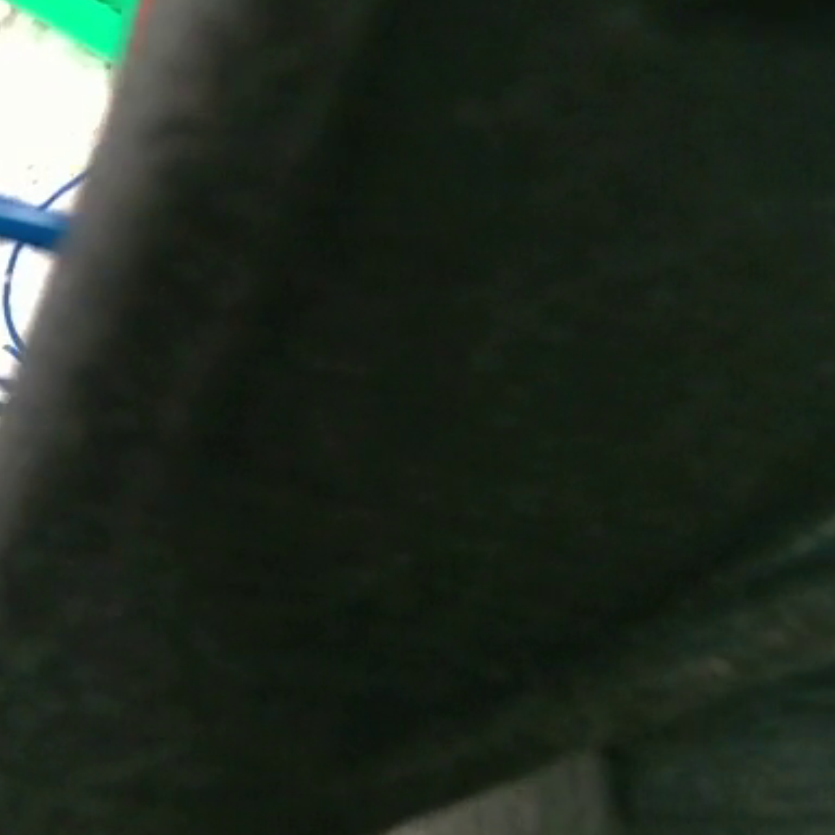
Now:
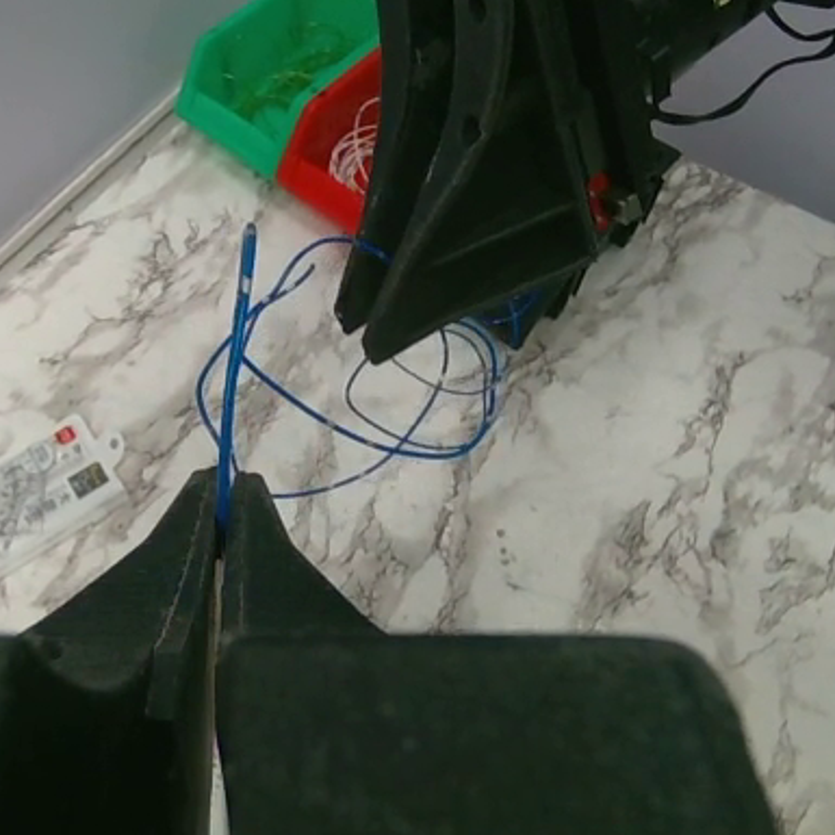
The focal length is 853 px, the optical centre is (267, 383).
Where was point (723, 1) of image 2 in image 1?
moved
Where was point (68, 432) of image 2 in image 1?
out of view
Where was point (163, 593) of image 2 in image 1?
on the gripper
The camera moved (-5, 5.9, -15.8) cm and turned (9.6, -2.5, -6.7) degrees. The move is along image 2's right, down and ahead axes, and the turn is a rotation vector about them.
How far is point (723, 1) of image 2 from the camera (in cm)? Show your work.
In image 1: it moved, so can't triangulate
Depth ≈ 24.8 cm
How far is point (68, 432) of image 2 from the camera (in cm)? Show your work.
In image 1: out of view, so can't triangulate
Depth ≈ 62.1 cm
